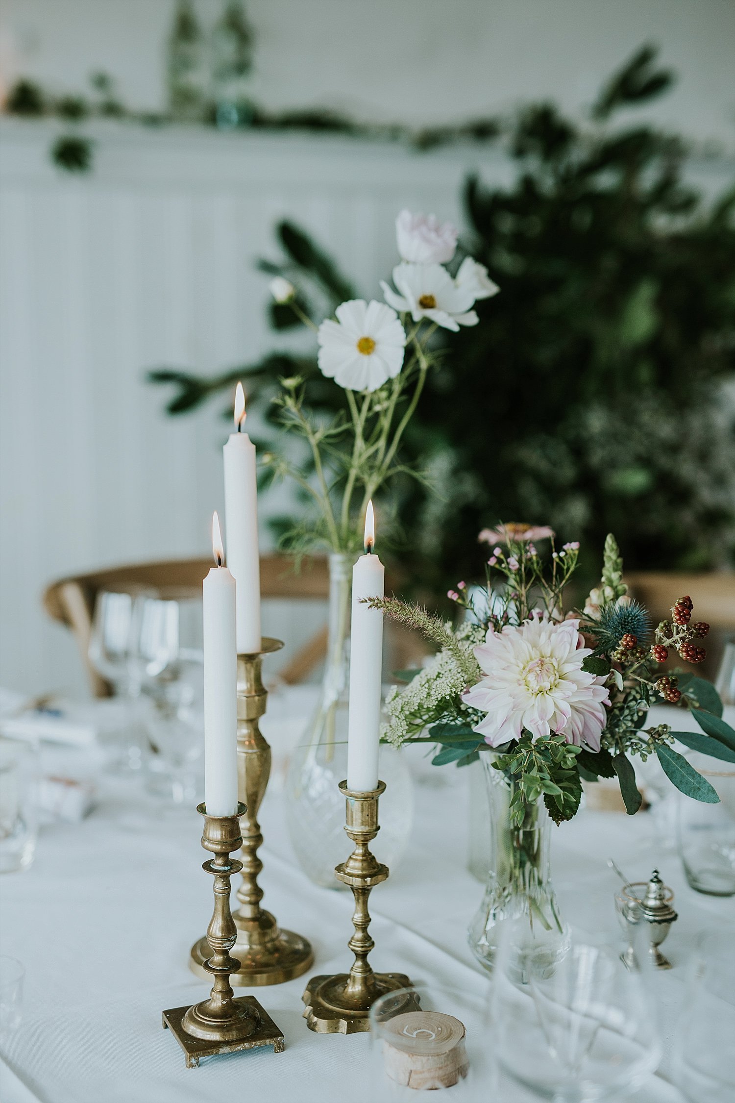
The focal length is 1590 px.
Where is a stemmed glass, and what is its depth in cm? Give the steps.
Location: (134, 655)
Edge pixels: (127, 768), (138, 591)
Size in pixels = sqrt((138 - 127)^2 + (768 - 591)^2) = 177 px
Real size: about 16.0 cm
Distance from the camera = focal length * real size / size in pixels = 1590 * 16.0 / 177 = 143.7 cm
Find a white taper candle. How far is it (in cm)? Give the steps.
Location: (219, 685)
Edge pixels: (215, 513), (219, 815)
Size in pixels = sqrt((219 - 215)^2 + (815 - 513)^2) = 302 px
Real size: about 17.5 cm
Distance from the camera = focal length * real size / size in pixels = 1590 * 17.5 / 302 = 92.1 cm
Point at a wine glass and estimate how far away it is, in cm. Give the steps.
Location: (117, 669)
Edge pixels: (106, 590), (128, 769)
Size in pixels = sqrt((128 - 106)^2 + (769 - 590)^2) = 180 px
Real size: about 16.9 cm
Distance from the camera = focal length * real size / size in pixels = 1590 * 16.9 / 180 = 149.3 cm
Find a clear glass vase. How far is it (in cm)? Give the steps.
Location: (333, 761)
Edge pixels: (336, 556), (343, 887)
Size in pixels = sqrt((343 - 336)^2 + (887 - 556)^2) = 331 px
Real size: about 23.5 cm
Distance from the camera = focal length * real size / size in pixels = 1590 * 23.5 / 331 = 112.9 cm
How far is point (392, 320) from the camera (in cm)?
105.2
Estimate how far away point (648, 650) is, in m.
0.980
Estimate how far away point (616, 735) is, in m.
0.993
